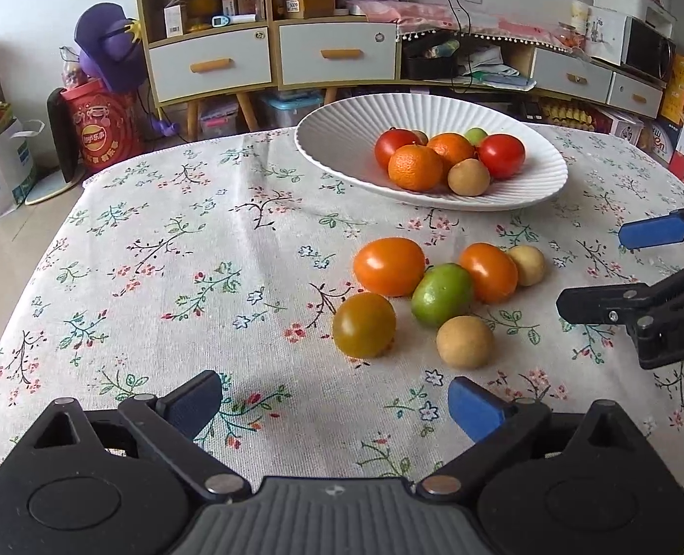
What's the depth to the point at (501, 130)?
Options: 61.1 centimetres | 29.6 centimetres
29.6 centimetres
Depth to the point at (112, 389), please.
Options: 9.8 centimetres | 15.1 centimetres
15.1 centimetres
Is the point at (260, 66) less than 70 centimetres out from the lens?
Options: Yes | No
No
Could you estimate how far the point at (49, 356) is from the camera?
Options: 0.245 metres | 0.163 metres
0.163 metres
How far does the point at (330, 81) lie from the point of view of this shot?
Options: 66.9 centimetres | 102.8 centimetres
102.8 centimetres
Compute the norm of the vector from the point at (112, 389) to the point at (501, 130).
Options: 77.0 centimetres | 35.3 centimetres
35.3 centimetres
